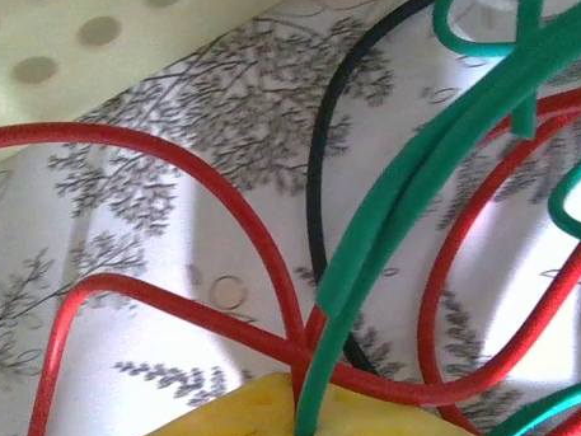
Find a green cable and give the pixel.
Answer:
(445, 143)

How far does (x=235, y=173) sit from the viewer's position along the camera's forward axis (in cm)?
11.0

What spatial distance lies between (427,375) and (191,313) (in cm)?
4.6

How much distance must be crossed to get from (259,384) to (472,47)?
3.17 inches

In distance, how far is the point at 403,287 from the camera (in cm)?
9.8

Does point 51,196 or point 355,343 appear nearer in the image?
point 355,343

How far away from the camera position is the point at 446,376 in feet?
0.30

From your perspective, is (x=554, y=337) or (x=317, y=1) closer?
(x=554, y=337)

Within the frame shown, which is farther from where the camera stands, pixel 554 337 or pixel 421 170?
pixel 554 337

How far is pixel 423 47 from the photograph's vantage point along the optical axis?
0.11 meters

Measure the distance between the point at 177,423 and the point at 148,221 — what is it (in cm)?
5.0

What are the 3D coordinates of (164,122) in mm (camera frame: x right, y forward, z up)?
(-29, 116, 22)

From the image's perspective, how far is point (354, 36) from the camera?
4.40 inches

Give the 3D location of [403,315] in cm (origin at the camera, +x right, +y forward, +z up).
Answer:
(2.2, 9.6, -1.9)

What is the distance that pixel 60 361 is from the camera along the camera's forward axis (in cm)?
10.7

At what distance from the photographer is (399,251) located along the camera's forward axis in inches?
3.91

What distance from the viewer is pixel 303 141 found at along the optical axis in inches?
4.27

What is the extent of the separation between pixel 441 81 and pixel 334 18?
0.03 metres
